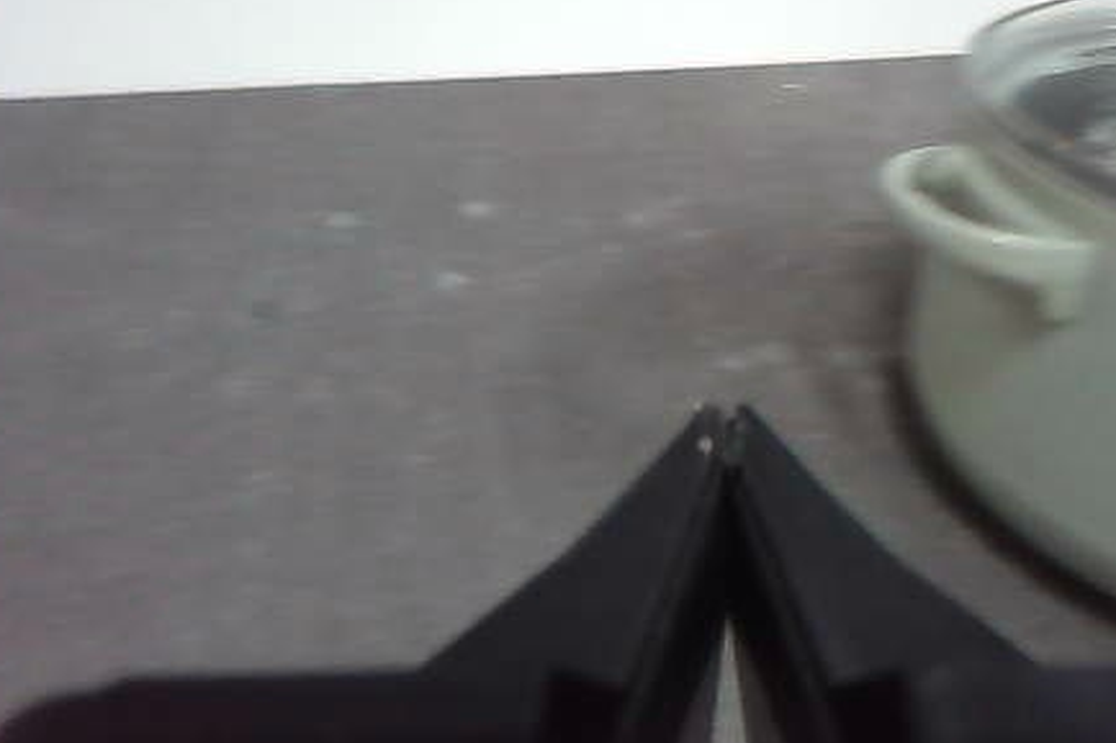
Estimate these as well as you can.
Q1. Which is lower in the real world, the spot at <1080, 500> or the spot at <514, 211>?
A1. The spot at <514, 211>.

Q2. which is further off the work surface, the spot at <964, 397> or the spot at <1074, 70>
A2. The spot at <1074, 70>.

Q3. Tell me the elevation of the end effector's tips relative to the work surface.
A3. 18.2 centimeters.

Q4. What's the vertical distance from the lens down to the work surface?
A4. 26.2 centimeters.

